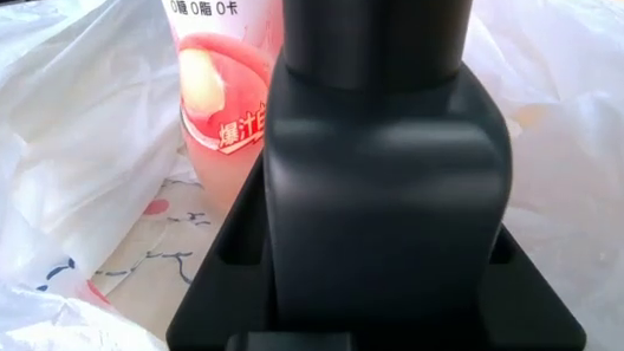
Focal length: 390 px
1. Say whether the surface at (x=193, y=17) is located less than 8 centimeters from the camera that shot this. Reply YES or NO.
NO
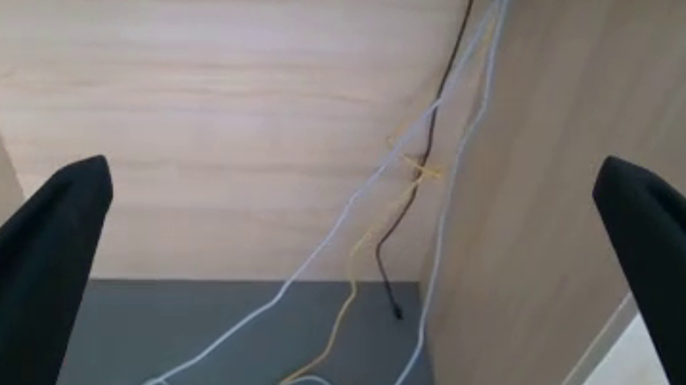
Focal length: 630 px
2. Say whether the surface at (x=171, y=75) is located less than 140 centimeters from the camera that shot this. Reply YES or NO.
YES
